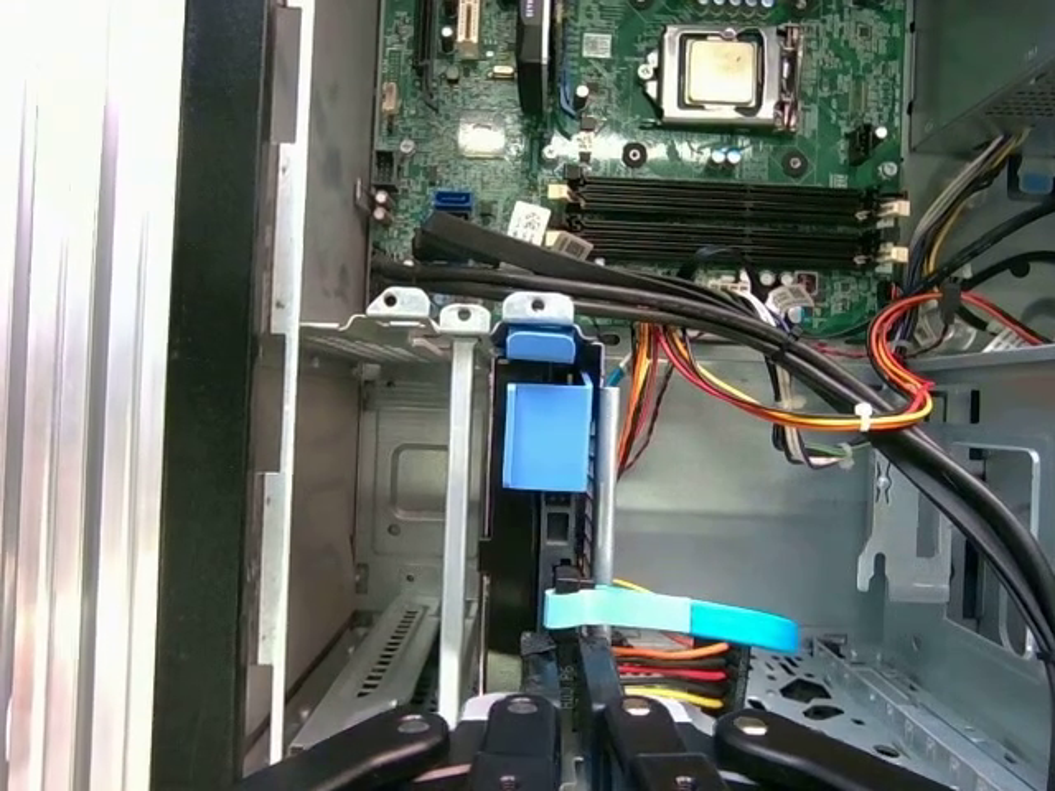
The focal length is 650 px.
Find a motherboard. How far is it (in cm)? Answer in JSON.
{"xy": [704, 139], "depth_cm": 30.3}
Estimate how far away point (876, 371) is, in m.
0.26
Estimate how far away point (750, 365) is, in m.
0.32
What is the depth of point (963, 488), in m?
0.21
